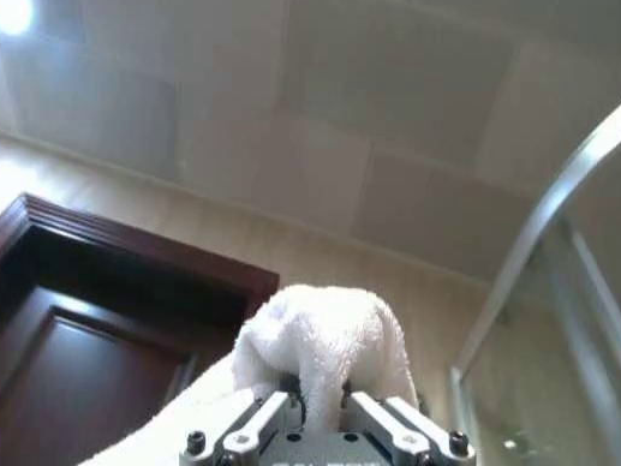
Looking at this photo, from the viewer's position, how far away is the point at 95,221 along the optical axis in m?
1.10

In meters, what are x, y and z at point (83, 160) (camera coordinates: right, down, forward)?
(-0.769, -0.185, 1.297)

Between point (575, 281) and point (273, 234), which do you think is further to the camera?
point (273, 234)

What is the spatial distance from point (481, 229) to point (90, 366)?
1131mm

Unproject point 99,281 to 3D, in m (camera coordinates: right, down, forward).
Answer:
(-0.613, 0.105, 1.100)

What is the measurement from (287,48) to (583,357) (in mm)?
834

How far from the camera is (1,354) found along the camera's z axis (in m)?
0.93

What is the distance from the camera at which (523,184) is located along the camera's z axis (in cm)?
111.6

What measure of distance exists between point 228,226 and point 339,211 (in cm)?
35.1

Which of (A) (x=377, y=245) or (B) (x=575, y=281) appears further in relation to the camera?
(A) (x=377, y=245)

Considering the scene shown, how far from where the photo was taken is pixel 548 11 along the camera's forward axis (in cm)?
92.3

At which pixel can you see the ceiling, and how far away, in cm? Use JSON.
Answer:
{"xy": [386, 73], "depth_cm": 104.6}

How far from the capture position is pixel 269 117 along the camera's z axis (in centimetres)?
114.6

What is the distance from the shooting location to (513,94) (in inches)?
39.91

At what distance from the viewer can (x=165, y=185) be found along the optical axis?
4.239ft

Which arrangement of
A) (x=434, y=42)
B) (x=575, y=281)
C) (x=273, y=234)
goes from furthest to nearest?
(x=273, y=234) → (x=434, y=42) → (x=575, y=281)

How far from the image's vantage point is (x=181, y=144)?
4.017 ft

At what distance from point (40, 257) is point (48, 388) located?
0.33 metres
